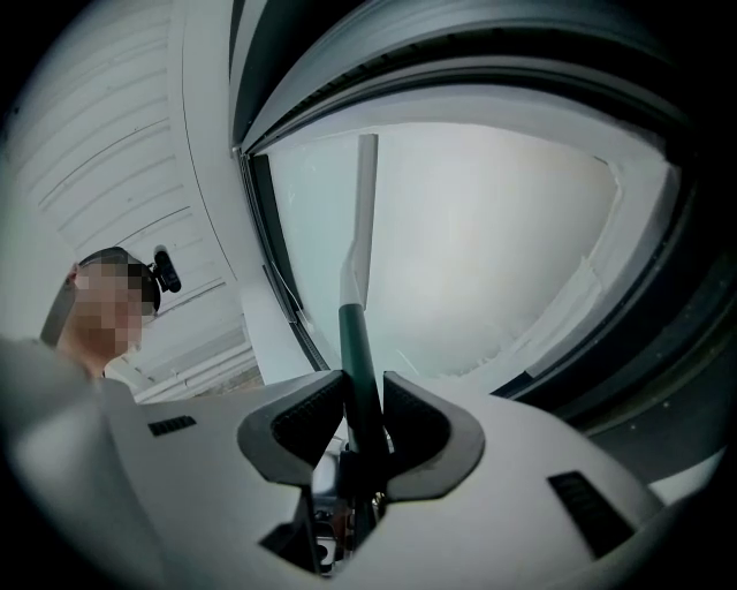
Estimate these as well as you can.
Q1. i need the depth for the spot at x=323, y=150
A1. 23.3 centimetres

Q2. What's the distance from my viewpoint to the spot at x=213, y=267?
A2. 129.1 centimetres

Q3. I want to know how far the spot at x=245, y=314 is from the camera.
A3. 100.3 centimetres

Q4. From the camera's point of view, which is nearer: the spot at x=303, y=271 or the spot at x=222, y=371?
A4. the spot at x=303, y=271

Q5. I'm checking: the spot at x=389, y=380 further than 10 centimetres from the camera? Answer yes or no.
A5. no

Q6. Can you tell how far the spot at x=236, y=370 is from the camera?
A6. 160.0 centimetres

